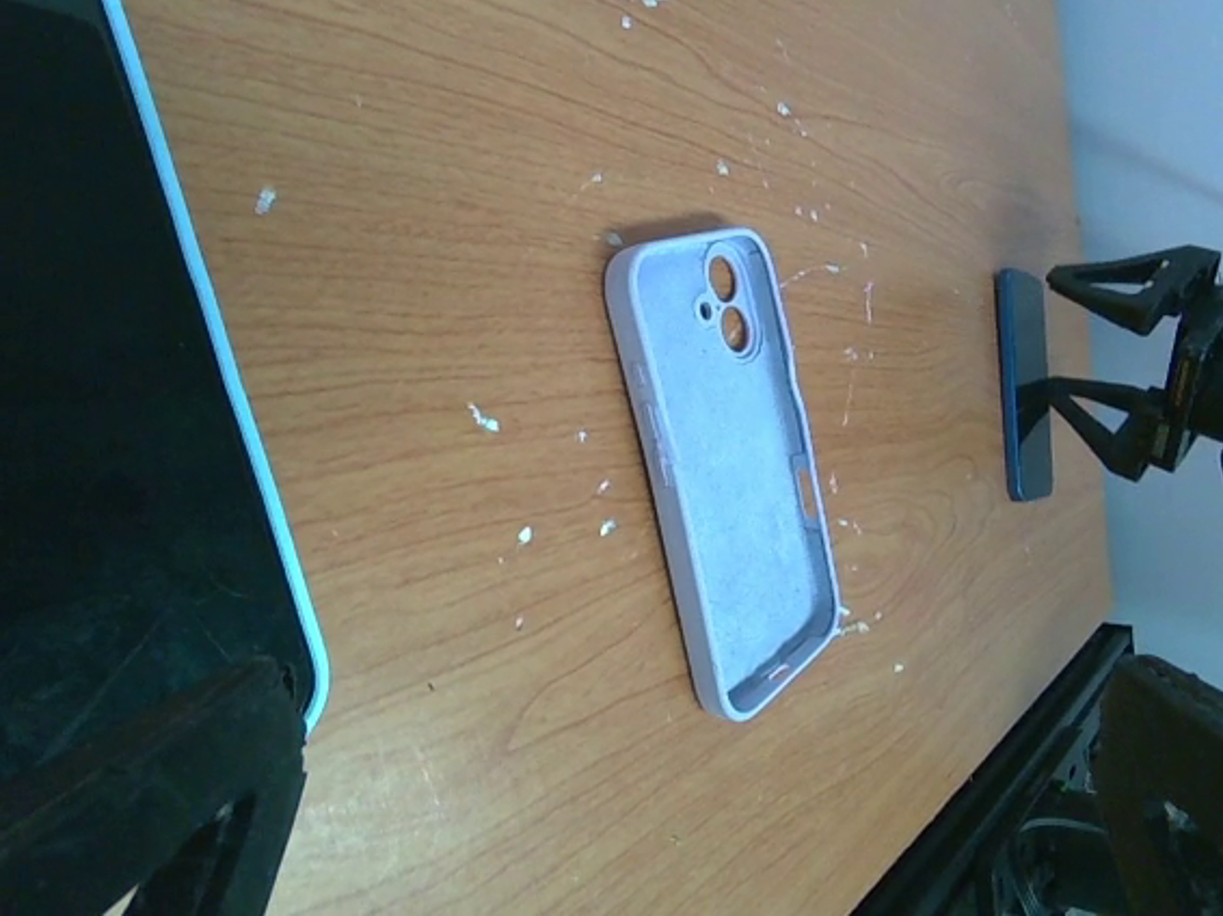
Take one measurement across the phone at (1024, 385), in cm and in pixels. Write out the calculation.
Physical span ≈ 14.9 cm
Endpoints: (1018, 270), (1031, 500)
Span in pixels = √((1031 - 1018)² + (500 - 270)²) = 230 px
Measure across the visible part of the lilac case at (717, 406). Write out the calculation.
Physical span ≈ 15.2 cm
Endpoints: (680, 238), (780, 689)
Span in pixels = √((780 - 680)² + (689 - 238)²) = 462 px
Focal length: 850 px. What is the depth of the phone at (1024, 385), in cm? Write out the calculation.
Distance from the camera = focal length · physical span / span in pixels = 850 · 14.9 / 230 = 55.1 cm
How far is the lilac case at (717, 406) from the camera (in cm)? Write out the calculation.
Distance from the camera = focal length · physical span / span in pixels = 850 · 15.2 / 462 = 28.0 cm
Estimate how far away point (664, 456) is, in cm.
24.7
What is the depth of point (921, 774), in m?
0.392
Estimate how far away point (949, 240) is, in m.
0.472
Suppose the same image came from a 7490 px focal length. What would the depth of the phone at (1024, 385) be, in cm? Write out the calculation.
Distance from the camera = focal length · physical span / span in pixels = 7490 · 14.9 / 230 = 485.2 cm
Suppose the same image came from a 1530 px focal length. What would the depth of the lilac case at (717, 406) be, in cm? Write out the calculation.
Distance from the camera = focal length · physical span / span in pixels = 1530 · 15.2 / 462 = 50.3 cm
